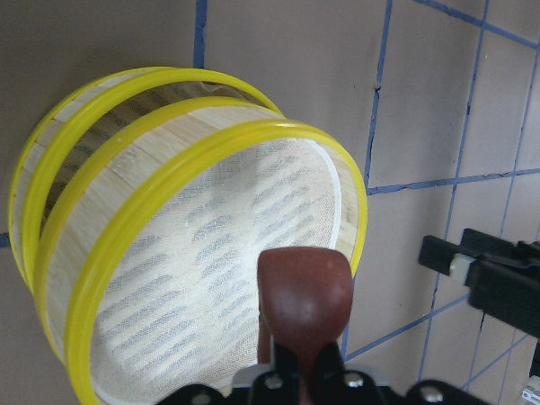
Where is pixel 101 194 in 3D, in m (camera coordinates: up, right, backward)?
(0.004, -0.085, -0.208)

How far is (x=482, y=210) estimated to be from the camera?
769 millimetres

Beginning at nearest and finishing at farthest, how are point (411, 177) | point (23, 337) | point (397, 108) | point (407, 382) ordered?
point (23, 337) → point (397, 108) → point (411, 177) → point (407, 382)

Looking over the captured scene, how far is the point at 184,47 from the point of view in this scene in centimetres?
32.8

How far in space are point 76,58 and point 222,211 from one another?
5.64 inches

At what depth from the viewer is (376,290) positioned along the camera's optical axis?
59.5 cm

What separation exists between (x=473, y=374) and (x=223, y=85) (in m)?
0.962

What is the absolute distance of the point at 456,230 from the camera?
72.1 centimetres

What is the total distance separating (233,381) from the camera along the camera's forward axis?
4.81 inches

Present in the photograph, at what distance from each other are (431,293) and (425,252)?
435mm

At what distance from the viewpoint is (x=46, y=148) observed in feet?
0.793

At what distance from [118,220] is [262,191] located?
0.118 meters

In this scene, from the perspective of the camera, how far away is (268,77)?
1.269 ft

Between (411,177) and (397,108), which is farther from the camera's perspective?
(411,177)

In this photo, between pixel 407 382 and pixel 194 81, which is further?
pixel 407 382

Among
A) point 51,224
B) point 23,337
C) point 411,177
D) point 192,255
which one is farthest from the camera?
point 411,177

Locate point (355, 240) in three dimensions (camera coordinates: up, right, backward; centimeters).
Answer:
(-3.1, 6.8, -33.4)

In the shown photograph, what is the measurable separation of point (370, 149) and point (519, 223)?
59.9 cm

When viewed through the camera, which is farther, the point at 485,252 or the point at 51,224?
the point at 485,252

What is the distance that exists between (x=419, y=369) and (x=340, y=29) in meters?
0.612

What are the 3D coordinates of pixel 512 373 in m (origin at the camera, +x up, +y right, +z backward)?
(-0.480, 0.680, -1.169)

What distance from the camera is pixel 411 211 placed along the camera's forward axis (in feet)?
1.989

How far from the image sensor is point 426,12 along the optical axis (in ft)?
1.707
